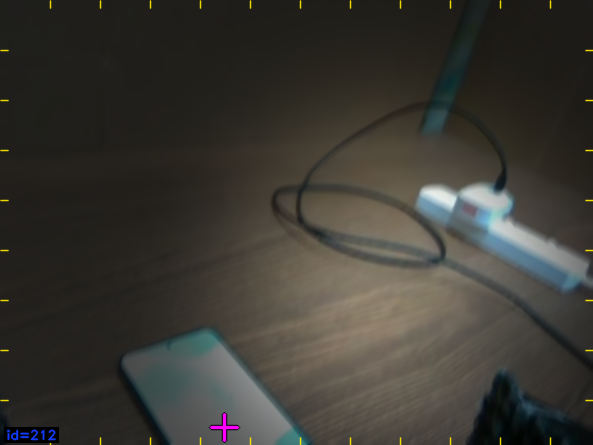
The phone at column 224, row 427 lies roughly 218 millimetres from the fingertips.
